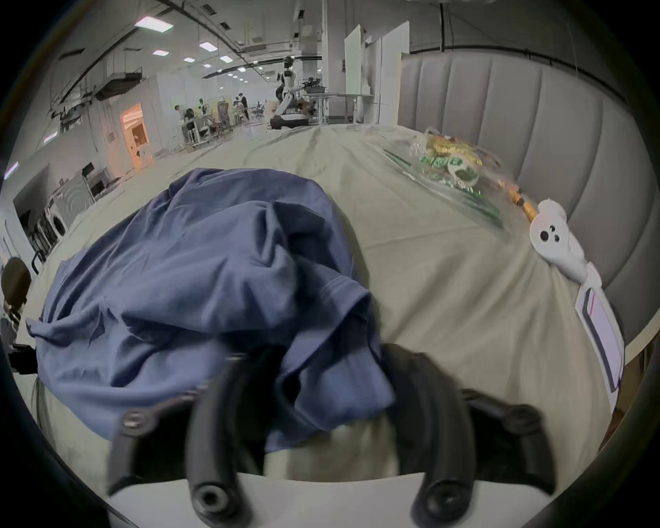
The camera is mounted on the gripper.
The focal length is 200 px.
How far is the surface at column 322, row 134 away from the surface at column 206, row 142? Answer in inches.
approx. 206.7 inches
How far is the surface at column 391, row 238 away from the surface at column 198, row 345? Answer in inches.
approx. 6.9 inches
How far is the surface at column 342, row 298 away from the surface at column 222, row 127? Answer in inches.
approx. 261.2 inches
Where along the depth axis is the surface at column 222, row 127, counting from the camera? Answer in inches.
approx. 168.3 inches
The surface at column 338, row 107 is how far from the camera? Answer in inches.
approx. 159.0 inches
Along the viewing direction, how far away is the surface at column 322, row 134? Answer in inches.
approx. 20.2 inches
